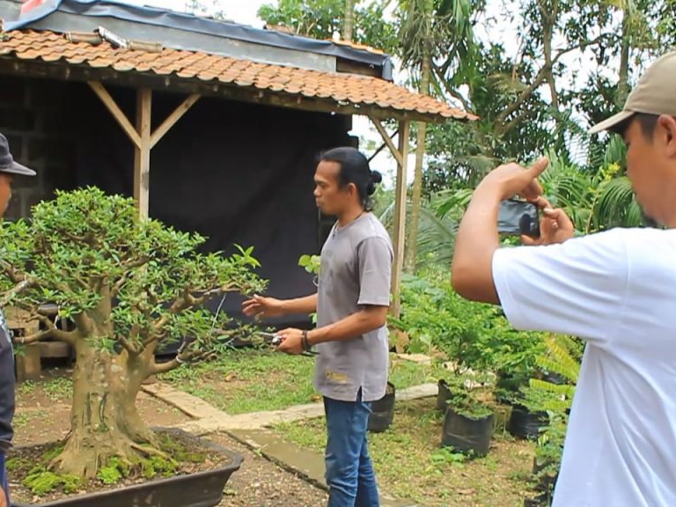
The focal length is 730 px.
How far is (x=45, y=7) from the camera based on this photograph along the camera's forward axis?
714cm

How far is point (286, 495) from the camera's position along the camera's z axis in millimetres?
4260

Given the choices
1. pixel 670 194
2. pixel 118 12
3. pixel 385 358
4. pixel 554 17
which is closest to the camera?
pixel 670 194

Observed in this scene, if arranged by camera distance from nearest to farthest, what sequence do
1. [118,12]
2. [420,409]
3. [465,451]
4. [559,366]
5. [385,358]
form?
1. [385,358]
2. [559,366]
3. [465,451]
4. [420,409]
5. [118,12]

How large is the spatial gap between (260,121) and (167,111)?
3.53ft

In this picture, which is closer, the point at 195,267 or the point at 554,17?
the point at 195,267

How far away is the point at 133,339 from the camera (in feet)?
12.1

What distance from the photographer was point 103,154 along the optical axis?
746 cm

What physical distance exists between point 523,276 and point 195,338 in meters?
2.54

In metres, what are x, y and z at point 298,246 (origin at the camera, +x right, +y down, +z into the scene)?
(-0.47, -0.08, 8.81)

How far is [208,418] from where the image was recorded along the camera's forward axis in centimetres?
569

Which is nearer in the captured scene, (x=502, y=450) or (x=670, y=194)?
(x=670, y=194)

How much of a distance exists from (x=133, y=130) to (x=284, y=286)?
278cm

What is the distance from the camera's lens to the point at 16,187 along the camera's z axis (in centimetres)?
720

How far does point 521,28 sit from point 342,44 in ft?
22.9

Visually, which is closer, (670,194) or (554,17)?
(670,194)

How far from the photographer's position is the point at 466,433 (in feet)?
16.9

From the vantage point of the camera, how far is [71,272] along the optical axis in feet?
11.0

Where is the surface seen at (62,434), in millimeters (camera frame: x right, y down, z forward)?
(-2005, 1319, 5261)

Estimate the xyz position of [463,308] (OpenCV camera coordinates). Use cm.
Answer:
(94, 42, 558)

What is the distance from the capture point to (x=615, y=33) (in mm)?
14393

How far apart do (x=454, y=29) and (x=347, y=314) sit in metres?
10.1

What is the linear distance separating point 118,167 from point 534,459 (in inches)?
196
